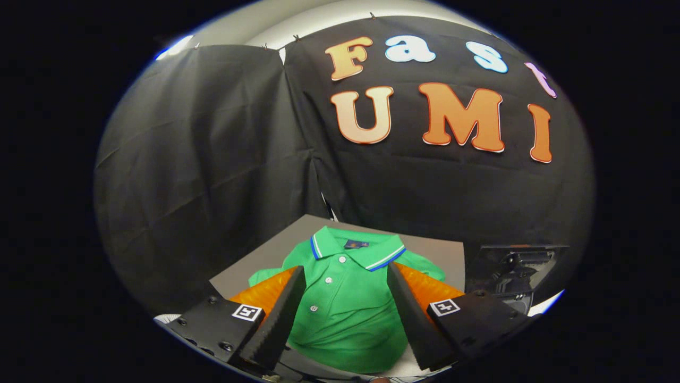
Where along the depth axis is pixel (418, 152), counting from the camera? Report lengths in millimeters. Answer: 694 mm
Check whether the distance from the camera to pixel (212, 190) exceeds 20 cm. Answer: yes
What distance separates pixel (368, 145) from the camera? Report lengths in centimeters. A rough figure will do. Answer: 80 cm
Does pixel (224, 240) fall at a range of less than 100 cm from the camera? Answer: yes
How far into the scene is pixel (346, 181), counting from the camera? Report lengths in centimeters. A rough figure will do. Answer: 95 cm
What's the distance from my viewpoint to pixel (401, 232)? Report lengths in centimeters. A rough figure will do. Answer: 92 cm
